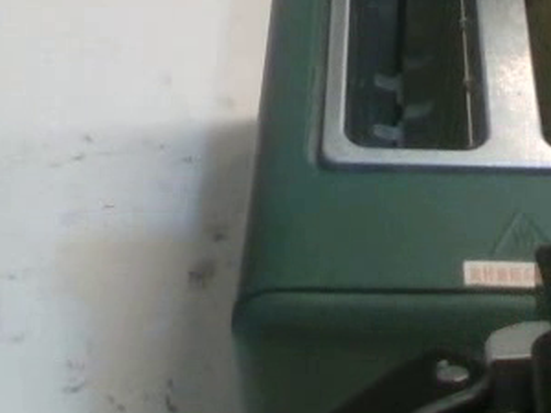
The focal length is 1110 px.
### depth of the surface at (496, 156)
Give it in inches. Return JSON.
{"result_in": 10.1}

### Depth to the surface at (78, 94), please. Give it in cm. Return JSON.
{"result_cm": 50.6}

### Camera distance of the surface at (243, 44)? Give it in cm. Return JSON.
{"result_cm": 52.6}

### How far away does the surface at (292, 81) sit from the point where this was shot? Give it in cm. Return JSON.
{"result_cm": 27.8}

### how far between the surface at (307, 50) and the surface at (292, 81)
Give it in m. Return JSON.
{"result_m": 0.012}

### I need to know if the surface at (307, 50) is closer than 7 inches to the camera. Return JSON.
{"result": false}

